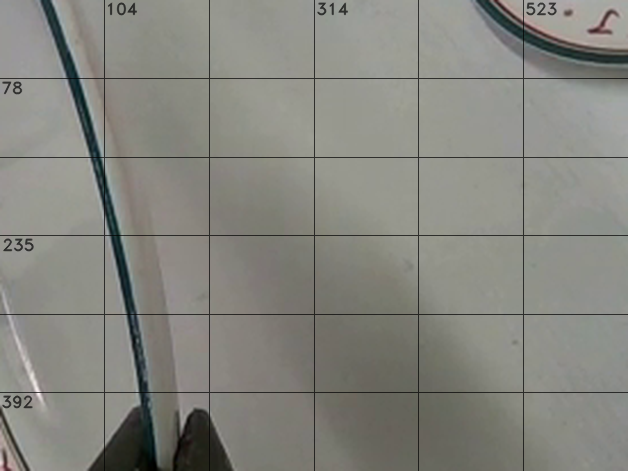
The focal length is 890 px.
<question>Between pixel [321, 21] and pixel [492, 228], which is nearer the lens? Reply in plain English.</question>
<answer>Pixel [492, 228] is closer.</answer>
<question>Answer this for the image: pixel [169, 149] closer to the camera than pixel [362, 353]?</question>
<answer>No</answer>
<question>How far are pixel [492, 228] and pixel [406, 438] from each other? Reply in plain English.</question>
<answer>roughly 3.9 in</answer>
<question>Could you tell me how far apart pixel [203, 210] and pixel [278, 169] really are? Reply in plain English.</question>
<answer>My estimate is 2.1 in.</answer>
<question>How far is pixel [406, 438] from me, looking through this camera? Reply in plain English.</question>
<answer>I'd say 15.8 in.</answer>
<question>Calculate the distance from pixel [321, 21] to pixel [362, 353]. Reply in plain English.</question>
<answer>approx 6.6 in</answer>
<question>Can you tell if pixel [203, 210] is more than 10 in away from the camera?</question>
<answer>Yes</answer>
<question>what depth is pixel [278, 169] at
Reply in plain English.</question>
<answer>The camera is 18.2 in from pixel [278, 169].</answer>
